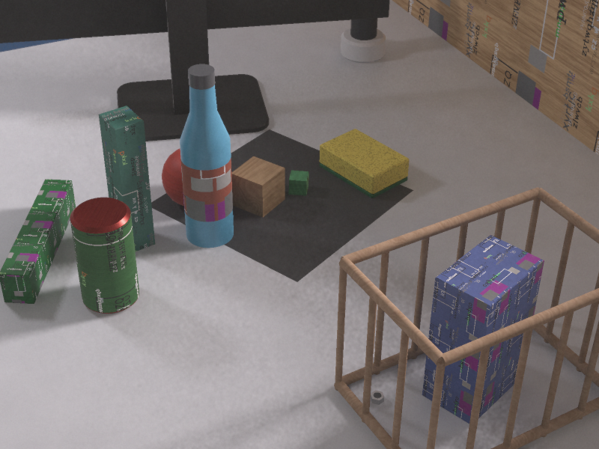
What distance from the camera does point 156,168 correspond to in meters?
1.409

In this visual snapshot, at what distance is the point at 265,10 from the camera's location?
4.808ft

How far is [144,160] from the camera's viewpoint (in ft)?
3.911

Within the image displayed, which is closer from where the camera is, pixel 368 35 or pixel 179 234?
pixel 179 234

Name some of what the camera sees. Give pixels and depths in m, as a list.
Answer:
- monitor (183, 43): 1.445 m
- box (37, 242): 1.198 m

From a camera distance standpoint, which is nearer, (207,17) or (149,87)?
(207,17)

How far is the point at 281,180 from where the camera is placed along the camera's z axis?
132.4 cm

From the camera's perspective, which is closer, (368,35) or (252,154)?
(252,154)

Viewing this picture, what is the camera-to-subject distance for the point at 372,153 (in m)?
1.377

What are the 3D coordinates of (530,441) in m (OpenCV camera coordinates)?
(0.228, 0.215, 1.003)

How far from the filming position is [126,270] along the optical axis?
1135mm

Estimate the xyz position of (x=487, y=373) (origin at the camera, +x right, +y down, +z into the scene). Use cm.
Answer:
(18.5, 14.7, 100.0)

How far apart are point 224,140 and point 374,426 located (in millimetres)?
387

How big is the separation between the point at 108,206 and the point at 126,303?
11.7 centimetres

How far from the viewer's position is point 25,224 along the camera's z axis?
1.228 metres

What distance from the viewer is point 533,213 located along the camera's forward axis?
3.546 ft

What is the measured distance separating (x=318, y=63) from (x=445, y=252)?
52.8 centimetres

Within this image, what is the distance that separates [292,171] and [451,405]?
445mm
